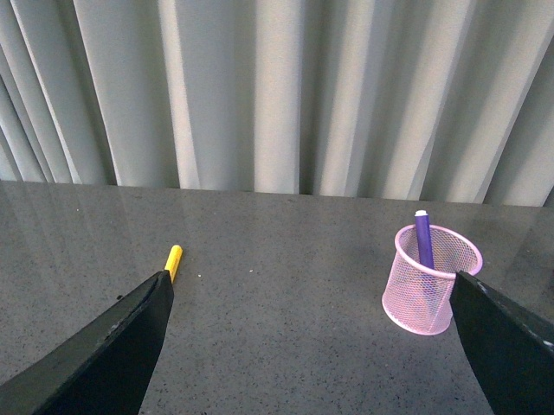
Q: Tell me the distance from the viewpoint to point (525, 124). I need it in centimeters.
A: 61 cm from the camera.
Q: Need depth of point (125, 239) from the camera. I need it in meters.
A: It's roughly 0.53 m from the lens.
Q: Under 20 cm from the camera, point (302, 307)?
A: no
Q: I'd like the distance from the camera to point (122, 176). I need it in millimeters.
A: Depth: 660 mm.
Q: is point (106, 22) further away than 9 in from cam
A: yes
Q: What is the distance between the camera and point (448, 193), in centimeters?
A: 68 cm or so.
